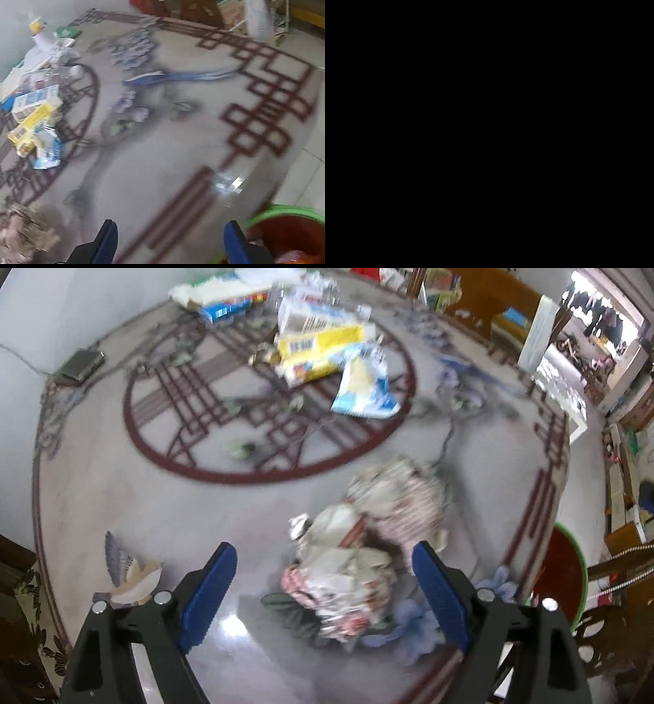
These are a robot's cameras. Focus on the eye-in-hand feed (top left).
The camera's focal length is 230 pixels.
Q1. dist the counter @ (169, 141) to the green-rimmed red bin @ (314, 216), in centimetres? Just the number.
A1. 24.8

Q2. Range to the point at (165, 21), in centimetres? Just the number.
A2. 55.3

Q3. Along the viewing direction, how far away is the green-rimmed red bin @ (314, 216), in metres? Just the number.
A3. 0.271

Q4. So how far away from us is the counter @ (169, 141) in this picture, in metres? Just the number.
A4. 0.323

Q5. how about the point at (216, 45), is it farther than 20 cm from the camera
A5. yes

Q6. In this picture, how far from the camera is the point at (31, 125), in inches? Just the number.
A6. 15.9

